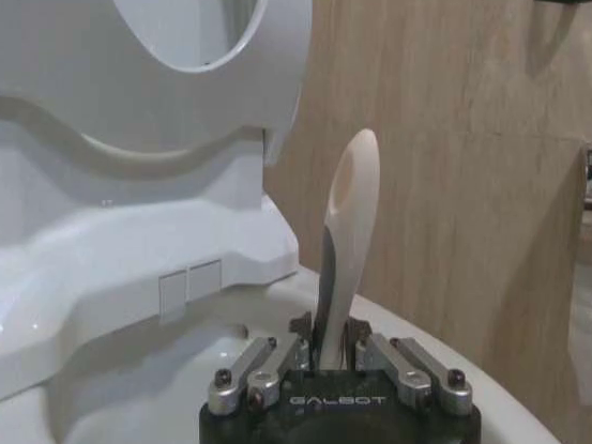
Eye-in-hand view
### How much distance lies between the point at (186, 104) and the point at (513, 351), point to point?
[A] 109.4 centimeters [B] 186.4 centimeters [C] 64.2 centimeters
C

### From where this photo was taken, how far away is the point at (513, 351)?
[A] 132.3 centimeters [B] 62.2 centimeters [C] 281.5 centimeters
B

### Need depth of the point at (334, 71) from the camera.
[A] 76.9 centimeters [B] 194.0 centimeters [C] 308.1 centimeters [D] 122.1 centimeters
A

